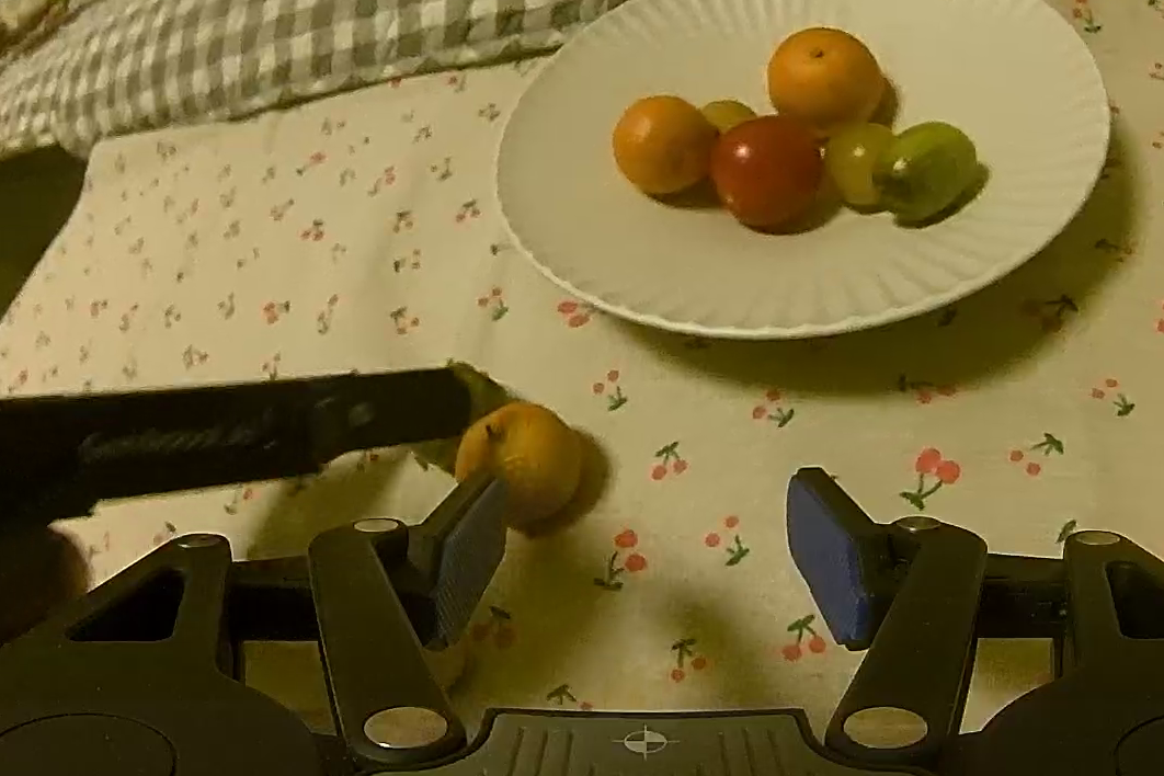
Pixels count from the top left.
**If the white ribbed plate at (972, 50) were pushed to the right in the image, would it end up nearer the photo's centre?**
No.

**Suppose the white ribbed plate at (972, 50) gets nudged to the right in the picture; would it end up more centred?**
No.

